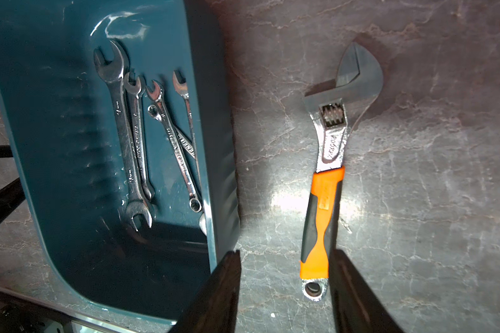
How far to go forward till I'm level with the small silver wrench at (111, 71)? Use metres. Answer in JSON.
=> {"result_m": 0.143}
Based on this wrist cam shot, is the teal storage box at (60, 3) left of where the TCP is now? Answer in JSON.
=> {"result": true}
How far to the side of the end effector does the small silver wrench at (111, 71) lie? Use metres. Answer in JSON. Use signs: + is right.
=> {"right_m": -0.161}
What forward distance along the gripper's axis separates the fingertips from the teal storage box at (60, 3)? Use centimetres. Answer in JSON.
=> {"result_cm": 13.3}
